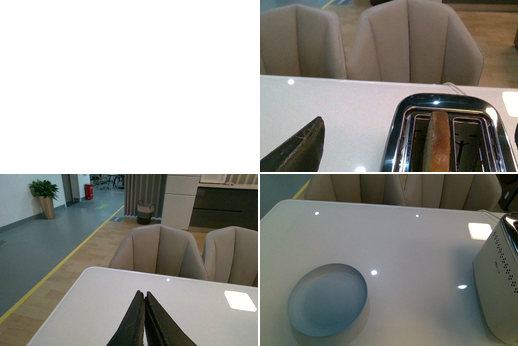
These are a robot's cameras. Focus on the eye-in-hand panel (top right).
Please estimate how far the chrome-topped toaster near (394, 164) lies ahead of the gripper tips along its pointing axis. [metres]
0.101

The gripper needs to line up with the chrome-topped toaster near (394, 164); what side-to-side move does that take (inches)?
left by 0.6

